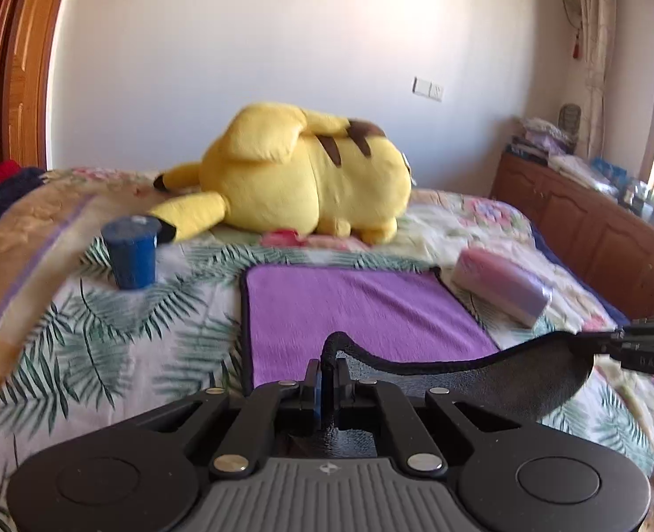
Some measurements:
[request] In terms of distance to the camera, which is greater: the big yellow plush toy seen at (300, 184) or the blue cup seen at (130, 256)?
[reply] the big yellow plush toy
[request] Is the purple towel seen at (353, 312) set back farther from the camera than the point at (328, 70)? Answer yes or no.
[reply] no
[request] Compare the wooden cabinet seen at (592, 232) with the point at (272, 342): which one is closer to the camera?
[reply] the point at (272, 342)
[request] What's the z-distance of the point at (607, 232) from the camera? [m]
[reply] 1.015 m
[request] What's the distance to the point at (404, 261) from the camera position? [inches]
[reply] 20.0 in
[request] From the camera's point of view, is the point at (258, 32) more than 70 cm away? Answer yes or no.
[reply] yes
